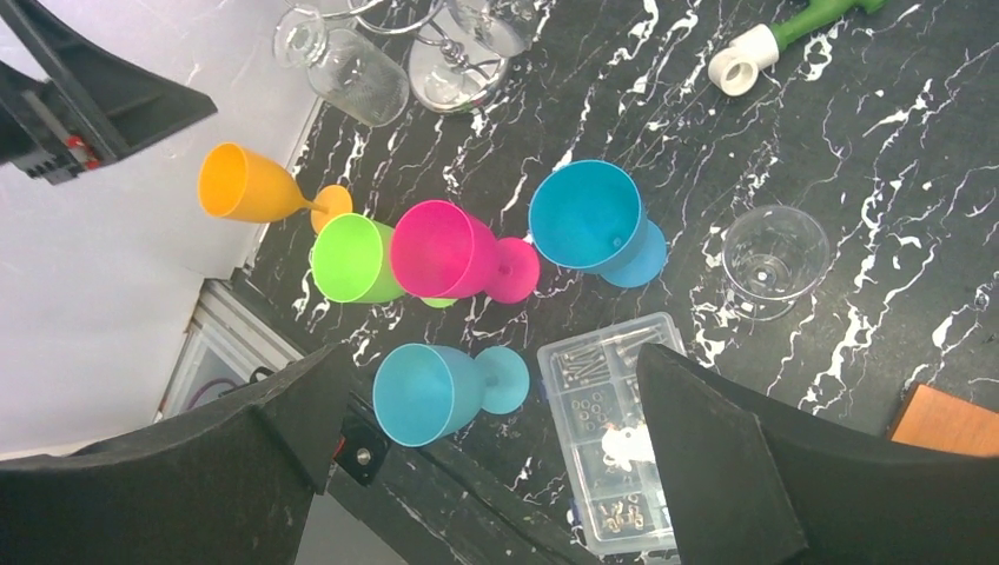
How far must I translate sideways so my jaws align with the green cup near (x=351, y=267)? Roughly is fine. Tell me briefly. Around 0.14 m left.
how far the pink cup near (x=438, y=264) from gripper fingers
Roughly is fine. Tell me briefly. Looks like 0.35 m.
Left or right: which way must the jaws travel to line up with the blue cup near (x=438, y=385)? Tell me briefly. Left, judging by the image.
